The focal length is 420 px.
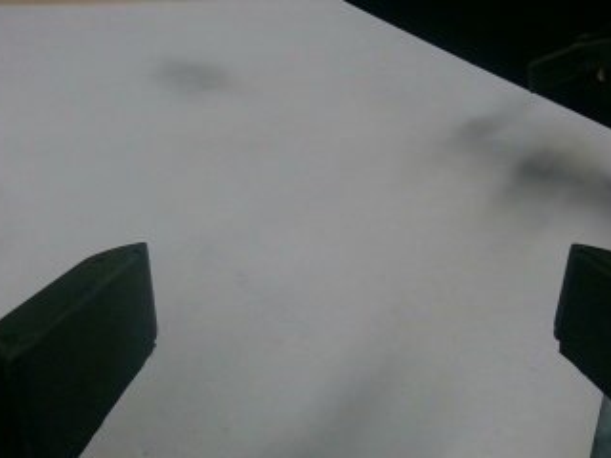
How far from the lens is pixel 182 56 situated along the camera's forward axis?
1.186 feet

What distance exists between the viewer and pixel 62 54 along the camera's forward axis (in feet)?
1.04

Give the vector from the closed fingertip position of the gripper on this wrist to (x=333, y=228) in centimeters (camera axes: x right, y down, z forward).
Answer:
(0.4, -0.8, 13.1)

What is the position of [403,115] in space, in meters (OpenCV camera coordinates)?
(0.092, -0.106, 0.383)

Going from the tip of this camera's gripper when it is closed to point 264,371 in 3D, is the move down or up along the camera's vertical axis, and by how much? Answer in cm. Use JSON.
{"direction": "down", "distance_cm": 5.1}

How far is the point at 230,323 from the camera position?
0.599ft

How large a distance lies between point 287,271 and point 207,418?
8.1 cm

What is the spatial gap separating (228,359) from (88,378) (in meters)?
0.11

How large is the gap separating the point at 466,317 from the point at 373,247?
63mm

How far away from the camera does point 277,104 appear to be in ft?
1.12

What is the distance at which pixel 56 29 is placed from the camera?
34.2 centimetres

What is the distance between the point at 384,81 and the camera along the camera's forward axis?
1.422 feet

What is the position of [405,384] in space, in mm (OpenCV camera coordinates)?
(44, 68, 180)

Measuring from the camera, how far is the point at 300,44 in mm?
450

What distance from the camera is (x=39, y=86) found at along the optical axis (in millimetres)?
279

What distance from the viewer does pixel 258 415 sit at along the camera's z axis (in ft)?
0.51

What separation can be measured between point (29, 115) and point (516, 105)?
1.563 ft

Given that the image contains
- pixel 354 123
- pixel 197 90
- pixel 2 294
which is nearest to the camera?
pixel 2 294

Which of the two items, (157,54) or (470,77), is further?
(470,77)

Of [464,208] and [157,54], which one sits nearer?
[464,208]

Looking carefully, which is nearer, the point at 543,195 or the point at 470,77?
the point at 543,195

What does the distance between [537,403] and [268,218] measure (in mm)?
163

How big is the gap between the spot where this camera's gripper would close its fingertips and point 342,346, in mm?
87

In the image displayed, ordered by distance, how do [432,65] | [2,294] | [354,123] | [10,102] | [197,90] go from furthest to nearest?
[432,65]
[354,123]
[197,90]
[10,102]
[2,294]

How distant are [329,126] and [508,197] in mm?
153

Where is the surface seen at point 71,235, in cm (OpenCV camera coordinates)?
(-11.0, 0.3, 19.7)

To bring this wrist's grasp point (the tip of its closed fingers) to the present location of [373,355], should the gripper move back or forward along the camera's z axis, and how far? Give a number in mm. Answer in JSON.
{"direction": "forward", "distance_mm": 74}
